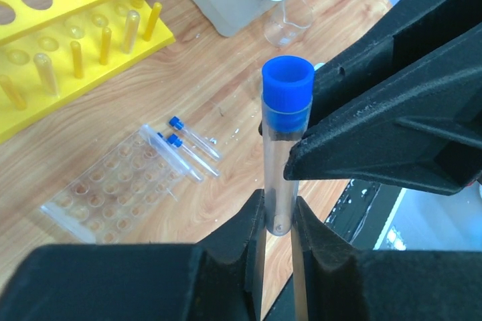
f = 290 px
**Does nudging the blue cap located at x=288, y=71 on its right side, as the camera sees it, move it closer or farther, relative to the yellow holed block located at x=84, y=21?**
closer

**If paint floods the photo upward from the bottom, does the blue cap located at x=288, y=71 stay clear of it longer than the yellow holed block located at x=84, y=21?**
no

**Of the blue cap located at x=288, y=71 or the yellow holed block located at x=84, y=21, which one would someone be wrong to call the one on the right in this photo?**
the yellow holed block

**If a fog effect that thickens with distance were added to this image, which of the blue cap located at x=288, y=71 or the yellow holed block located at x=84, y=21 would stay more clearly visible?**
the blue cap

